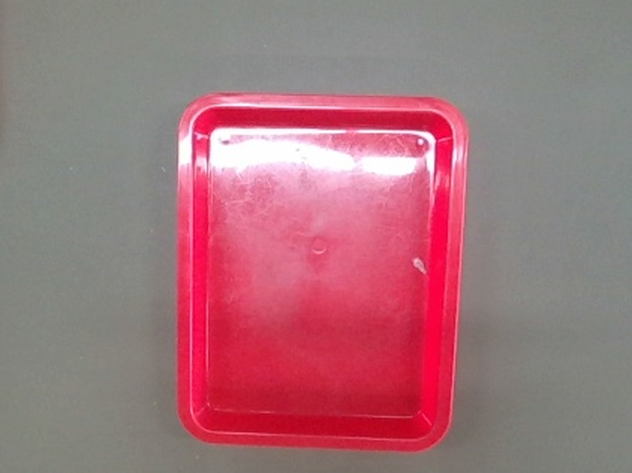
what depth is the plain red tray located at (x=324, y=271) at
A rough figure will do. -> About 571 mm
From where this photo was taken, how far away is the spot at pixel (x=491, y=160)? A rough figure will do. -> About 566 mm
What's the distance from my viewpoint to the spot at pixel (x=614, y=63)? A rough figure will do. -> About 561 mm
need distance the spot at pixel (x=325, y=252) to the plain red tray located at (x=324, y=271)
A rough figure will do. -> About 19 mm
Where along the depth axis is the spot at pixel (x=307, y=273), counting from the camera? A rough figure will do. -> About 572 mm
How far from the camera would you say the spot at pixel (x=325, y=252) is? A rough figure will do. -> About 571 mm
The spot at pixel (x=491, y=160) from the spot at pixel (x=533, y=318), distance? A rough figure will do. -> About 159 mm
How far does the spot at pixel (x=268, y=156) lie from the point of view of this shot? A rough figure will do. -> About 568 mm
